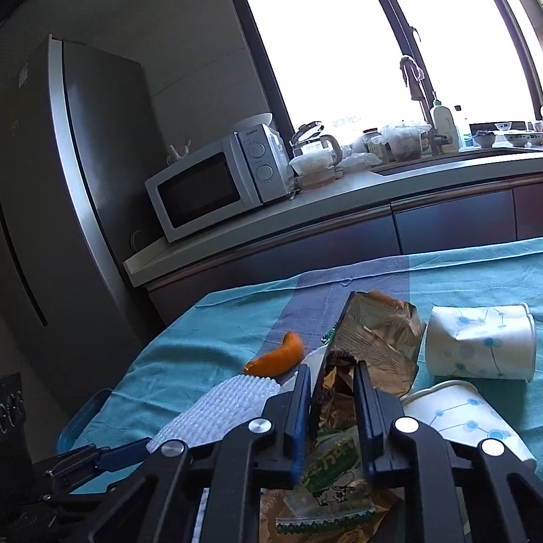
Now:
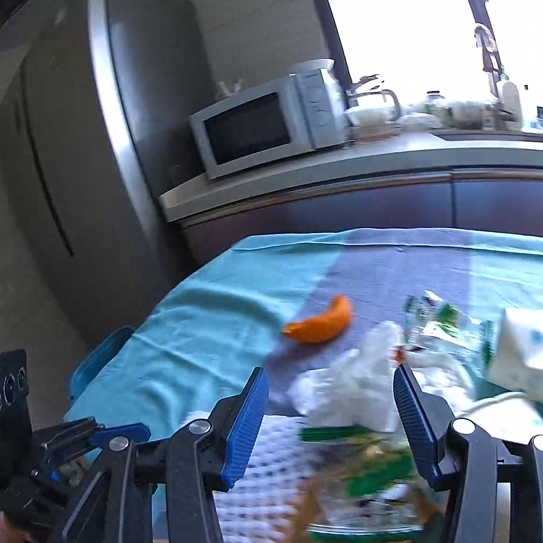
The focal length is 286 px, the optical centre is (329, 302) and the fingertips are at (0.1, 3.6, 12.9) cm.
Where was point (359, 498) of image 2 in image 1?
[316, 491]
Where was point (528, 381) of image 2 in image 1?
[464, 364]
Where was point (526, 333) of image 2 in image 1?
[452, 319]
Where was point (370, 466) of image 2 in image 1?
[323, 463]
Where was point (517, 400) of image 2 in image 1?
[453, 388]
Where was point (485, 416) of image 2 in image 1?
[422, 407]
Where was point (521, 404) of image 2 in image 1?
[459, 391]
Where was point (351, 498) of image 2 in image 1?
[310, 492]
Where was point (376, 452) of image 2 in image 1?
[326, 450]
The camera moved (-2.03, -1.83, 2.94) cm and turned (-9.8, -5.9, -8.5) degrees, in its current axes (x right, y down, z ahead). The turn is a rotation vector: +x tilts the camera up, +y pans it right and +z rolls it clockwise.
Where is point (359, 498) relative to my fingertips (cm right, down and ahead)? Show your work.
Same point in image 1: (316, 491)
Lens distortion: significant, but it mostly cancels in the depth
With the camera's turn undone = (316, 491) rotated by (9.8, 5.9, 8.5) degrees = (323, 425)
Shift in y = 425 − 498 = -73 px
Pixels from centre = 425 − 302 = 123 px
Depth = (focal length × move down − pixels from centre × move ahead) ÷ shift = (286 × (-1.83) − 123 × 2.94) ÷ (-73) = (-523.38 − 361.62) ÷ (-73) = -885 ÷ (-73) = 12.1 cm
Right of the camera ≈ 1.5 cm
Down from the camera ≈ 10.1 cm
From the fingertips = (right, down, depth) − fingertips = (1.5, 10.1, 12.1) − (0.1, 3.6, 12.9) = (1.4, 6.5, -0.8) cm
Is that point where the fingertips would close? no
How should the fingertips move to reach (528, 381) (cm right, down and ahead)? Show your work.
Same point in image 1: (464, 364)
Lens distortion: too large to triangulate
Depth by eye ≈ 13.5 cm
Right of the camera ≈ 11.8 cm
Down from the camera ≈ 4.7 cm
From the fingertips = (right, down, depth) − fingertips = (11.8, 4.7, 13.5) − (0.1, 3.6, 12.9) = (11.7, 1.1, 0.6) cm
Is that point where the fingertips would close? no
